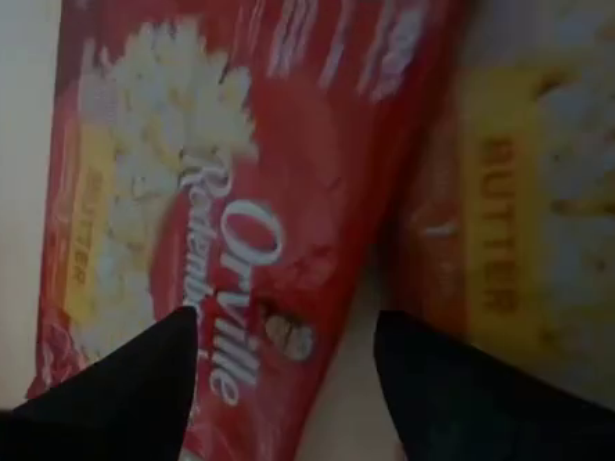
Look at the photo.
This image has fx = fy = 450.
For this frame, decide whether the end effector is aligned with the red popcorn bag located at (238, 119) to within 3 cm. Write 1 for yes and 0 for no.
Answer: 0
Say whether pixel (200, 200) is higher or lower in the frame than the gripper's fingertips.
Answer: higher
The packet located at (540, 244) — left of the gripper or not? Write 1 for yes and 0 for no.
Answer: 0
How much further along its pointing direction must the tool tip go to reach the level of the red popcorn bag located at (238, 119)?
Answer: 1.0 cm
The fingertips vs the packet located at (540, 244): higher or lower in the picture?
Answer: lower
